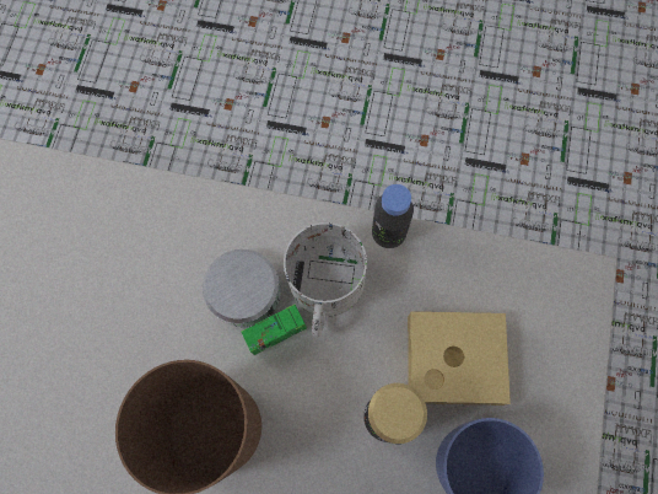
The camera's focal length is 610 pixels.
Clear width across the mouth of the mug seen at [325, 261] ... 0.084 metres
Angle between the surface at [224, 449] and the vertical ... 90°
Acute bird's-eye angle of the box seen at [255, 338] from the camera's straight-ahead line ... 67°
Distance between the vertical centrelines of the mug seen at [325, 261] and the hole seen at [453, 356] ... 0.166 metres
